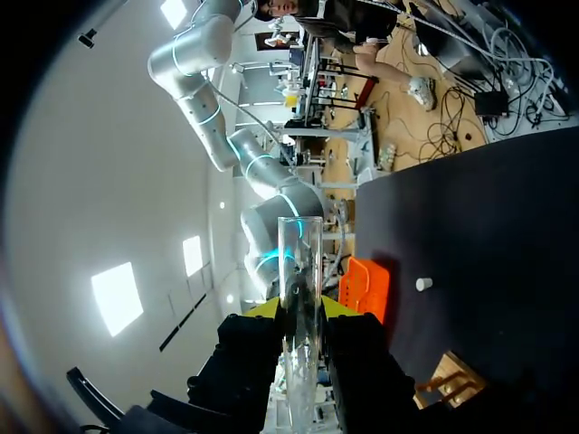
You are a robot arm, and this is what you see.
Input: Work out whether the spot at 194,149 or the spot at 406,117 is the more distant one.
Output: spot at 194,149
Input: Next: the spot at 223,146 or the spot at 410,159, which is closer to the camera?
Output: spot at 223,146
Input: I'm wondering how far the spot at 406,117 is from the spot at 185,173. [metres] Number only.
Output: 3.08
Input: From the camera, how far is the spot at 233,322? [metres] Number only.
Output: 0.08
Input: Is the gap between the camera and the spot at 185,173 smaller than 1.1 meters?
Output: no
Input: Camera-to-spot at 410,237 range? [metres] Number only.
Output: 0.35
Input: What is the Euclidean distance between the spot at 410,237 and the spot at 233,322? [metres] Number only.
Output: 0.38
